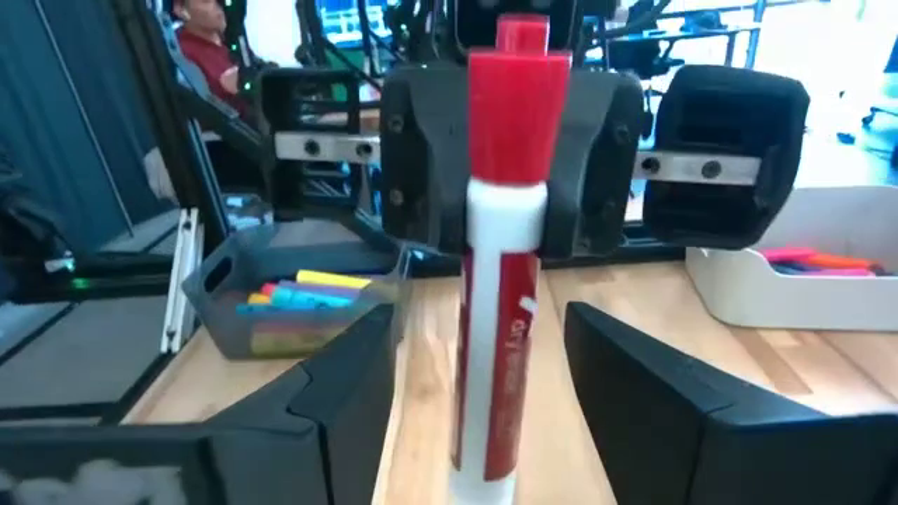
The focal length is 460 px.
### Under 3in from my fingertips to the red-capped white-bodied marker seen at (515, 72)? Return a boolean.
True

